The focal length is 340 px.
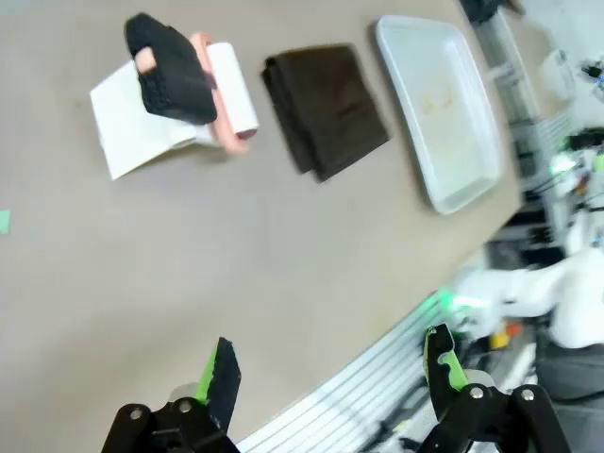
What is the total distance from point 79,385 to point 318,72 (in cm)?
48.2

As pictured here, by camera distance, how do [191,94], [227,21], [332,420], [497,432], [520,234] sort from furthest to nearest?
1. [520,234]
2. [332,420]
3. [227,21]
4. [191,94]
5. [497,432]

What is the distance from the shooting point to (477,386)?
0.089 m

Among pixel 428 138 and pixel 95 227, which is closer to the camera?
pixel 95 227

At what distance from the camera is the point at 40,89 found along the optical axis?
0.262m

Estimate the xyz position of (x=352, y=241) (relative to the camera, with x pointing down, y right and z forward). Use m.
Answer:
(0.013, 0.070, 0.472)

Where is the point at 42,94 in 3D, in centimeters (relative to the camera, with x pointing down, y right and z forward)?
(-14.3, -27.1, 26.5)

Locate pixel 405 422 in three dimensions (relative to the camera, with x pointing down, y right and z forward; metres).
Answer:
(0.438, 0.238, 0.680)

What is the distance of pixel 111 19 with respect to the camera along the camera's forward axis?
0.981ft

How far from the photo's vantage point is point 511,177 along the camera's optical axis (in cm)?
76.6

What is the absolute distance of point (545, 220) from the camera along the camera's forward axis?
1.516 meters

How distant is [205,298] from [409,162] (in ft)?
1.258

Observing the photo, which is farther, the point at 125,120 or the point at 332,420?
the point at 332,420

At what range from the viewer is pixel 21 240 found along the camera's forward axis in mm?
256

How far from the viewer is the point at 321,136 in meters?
0.435

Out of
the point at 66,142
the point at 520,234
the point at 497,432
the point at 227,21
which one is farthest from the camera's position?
the point at 520,234

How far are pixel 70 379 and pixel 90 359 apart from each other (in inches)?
1.35

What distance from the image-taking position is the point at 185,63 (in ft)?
0.767

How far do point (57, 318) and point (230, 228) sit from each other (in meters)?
0.215

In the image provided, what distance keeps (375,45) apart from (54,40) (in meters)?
0.480

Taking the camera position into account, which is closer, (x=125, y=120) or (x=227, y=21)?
(x=125, y=120)

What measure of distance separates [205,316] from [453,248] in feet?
1.540

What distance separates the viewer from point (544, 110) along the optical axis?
4.875ft
